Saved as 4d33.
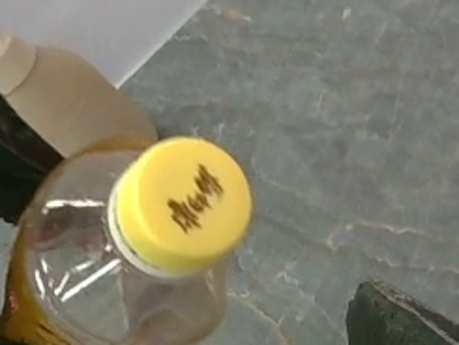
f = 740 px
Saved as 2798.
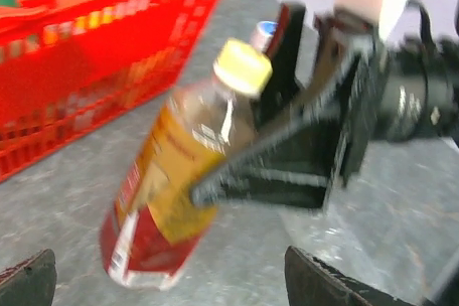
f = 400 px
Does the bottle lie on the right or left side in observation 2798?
Left.
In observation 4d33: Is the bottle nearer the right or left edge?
Left.
